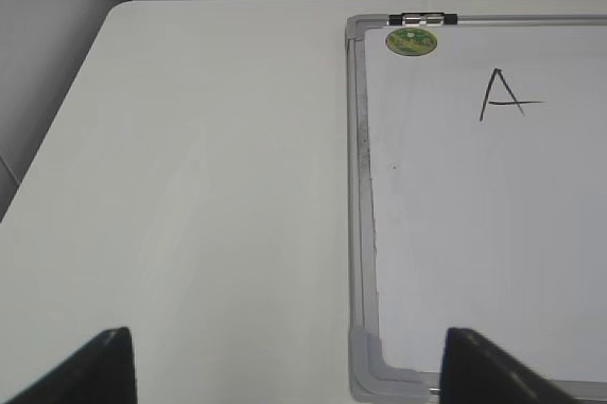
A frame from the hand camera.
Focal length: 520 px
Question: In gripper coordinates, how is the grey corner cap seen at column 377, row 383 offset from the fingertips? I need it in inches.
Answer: 2.4 right, then 5.0 down, then 6.5 forward

